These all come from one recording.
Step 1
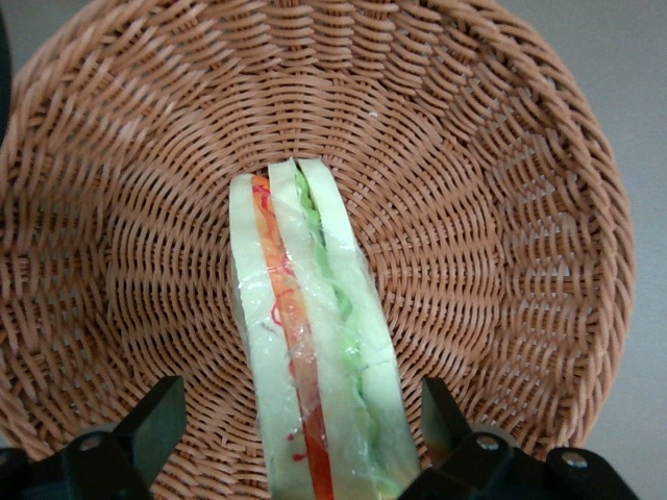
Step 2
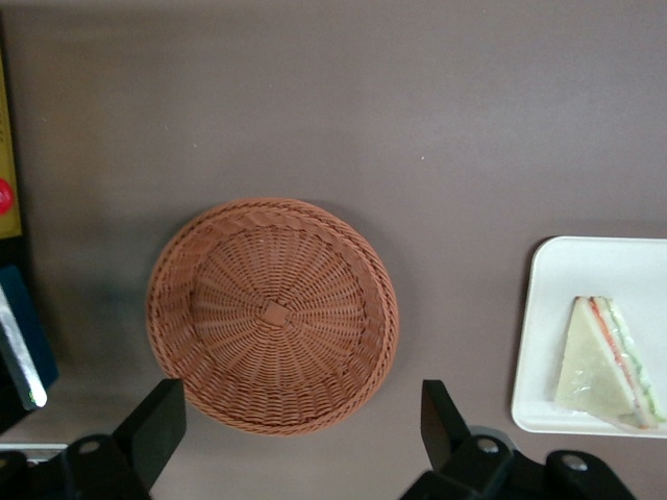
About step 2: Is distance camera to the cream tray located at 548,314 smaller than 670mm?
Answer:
yes
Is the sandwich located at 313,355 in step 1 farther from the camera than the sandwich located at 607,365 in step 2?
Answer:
no
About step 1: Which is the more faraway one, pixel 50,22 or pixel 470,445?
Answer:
pixel 50,22
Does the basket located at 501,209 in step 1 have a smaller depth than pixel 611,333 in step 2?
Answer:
yes
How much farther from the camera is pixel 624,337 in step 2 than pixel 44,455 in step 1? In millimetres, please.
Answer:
307mm
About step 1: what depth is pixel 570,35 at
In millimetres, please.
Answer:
approximately 223mm
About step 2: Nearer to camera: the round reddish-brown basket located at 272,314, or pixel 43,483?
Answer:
pixel 43,483
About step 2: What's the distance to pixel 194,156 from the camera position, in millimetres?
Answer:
approximately 477mm
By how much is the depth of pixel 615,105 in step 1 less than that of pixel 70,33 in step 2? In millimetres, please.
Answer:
225mm
